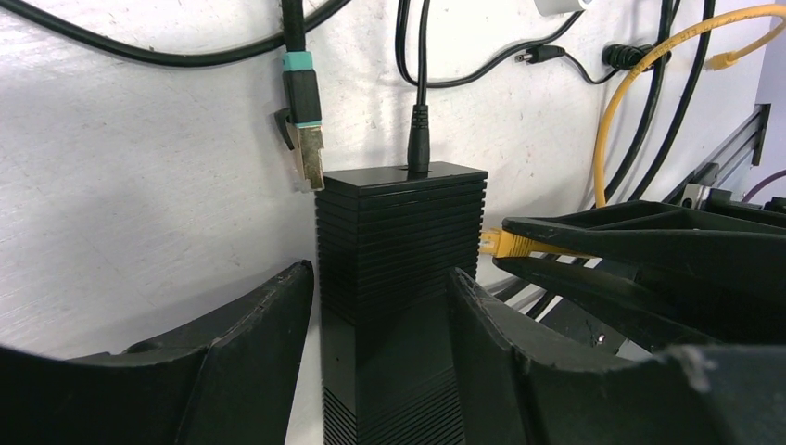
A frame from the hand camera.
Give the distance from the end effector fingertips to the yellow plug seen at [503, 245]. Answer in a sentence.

It's 73 mm.

